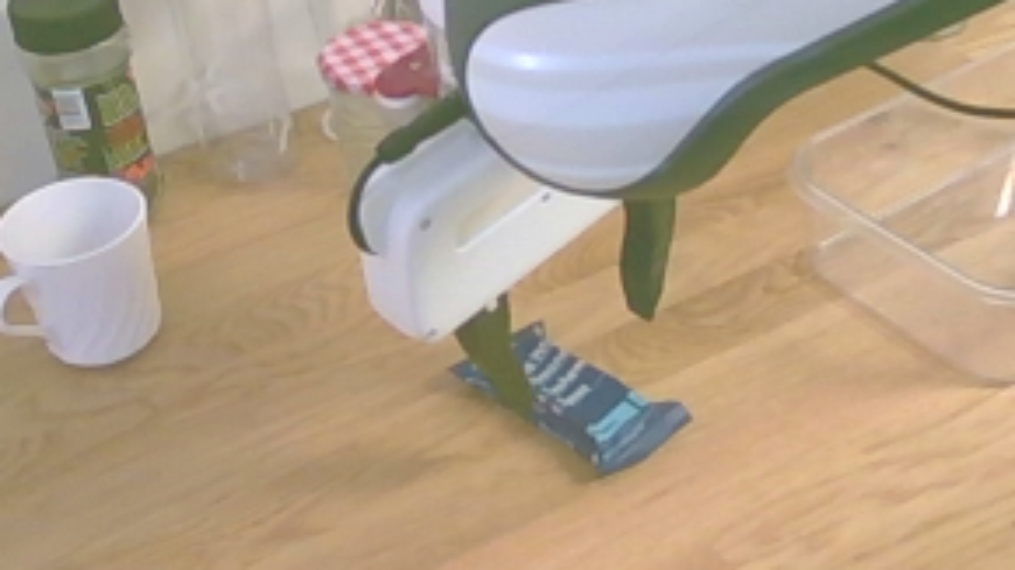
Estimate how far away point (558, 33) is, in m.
0.38
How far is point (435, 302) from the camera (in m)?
0.57
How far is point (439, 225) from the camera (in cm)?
54.7
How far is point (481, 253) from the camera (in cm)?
57.3
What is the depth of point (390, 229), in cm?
54.3
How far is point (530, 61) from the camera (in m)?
0.39
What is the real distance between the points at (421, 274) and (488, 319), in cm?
6.5
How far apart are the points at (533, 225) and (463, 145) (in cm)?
5.5
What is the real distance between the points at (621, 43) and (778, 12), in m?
0.04
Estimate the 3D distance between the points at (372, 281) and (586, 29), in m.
0.22
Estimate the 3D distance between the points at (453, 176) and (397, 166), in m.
0.02
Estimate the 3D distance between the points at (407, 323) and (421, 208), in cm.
5.5
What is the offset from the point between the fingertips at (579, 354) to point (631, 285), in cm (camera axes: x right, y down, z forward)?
2.7, -3.5, 0.6
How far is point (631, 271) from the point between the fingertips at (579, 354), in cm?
4.9
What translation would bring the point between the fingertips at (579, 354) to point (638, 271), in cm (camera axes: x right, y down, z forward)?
2.9, -4.2, -0.7
